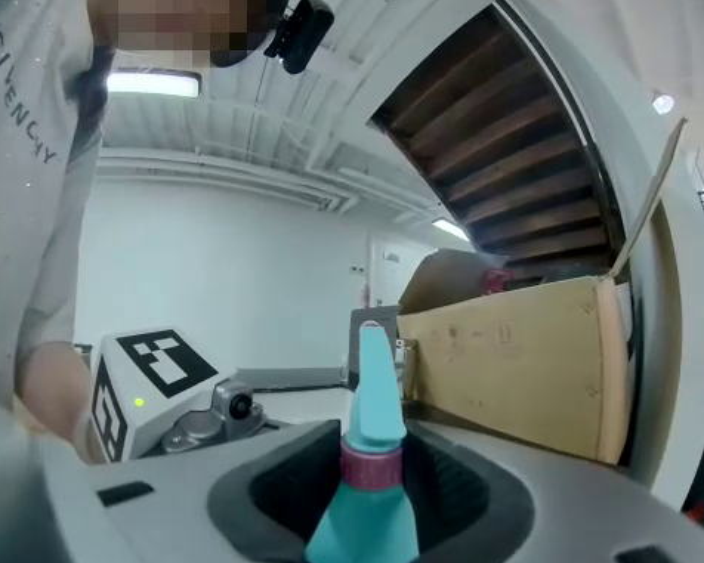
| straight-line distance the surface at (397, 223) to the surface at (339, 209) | 97 centimeters. |
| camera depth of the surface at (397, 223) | 334 centimeters. |
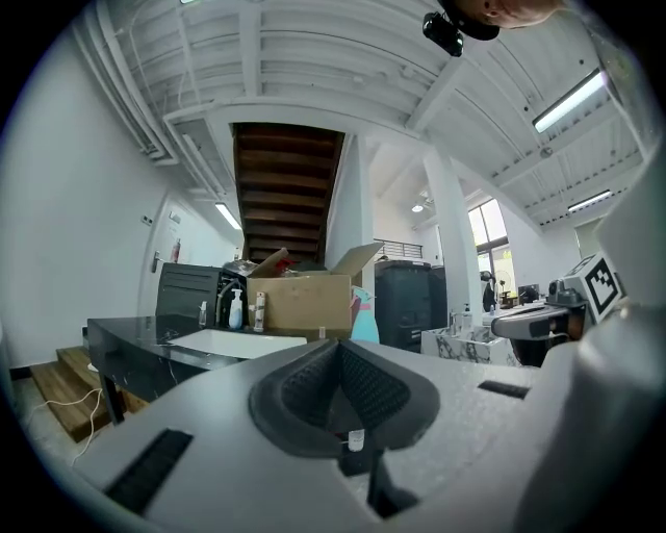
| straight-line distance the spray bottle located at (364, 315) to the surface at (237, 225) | 366 centimeters. |
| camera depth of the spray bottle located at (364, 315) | 43 centimeters. |
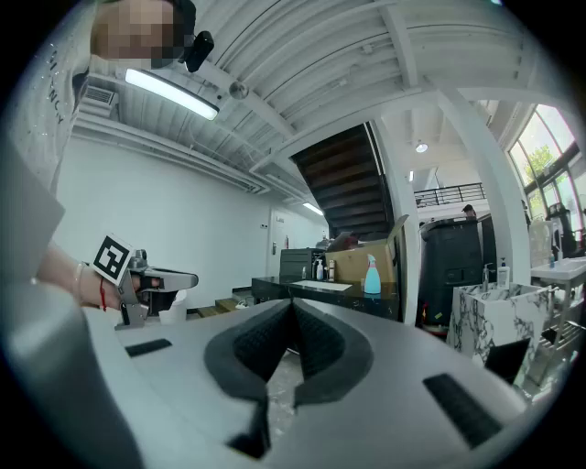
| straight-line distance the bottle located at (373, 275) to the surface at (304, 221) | 394 centimeters. |
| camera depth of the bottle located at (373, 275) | 63 centimeters. |
